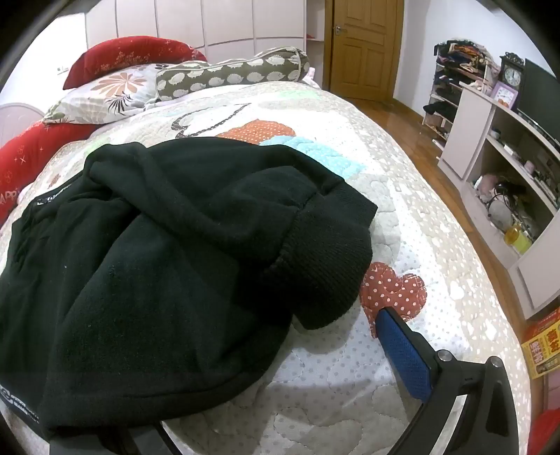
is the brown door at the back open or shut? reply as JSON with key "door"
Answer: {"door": "shut"}
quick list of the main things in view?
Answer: dark garment, bed, pillows, door, shelves, gripper
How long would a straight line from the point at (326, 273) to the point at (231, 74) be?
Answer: Around 57 centimeters.
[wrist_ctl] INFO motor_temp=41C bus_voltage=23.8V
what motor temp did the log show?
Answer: The log shows a motor temperature of 41 °C.
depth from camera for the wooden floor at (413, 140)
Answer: Around 146 centimeters.
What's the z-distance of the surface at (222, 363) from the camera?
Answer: Around 7 centimeters.
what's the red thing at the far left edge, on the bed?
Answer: a red patterned pillow
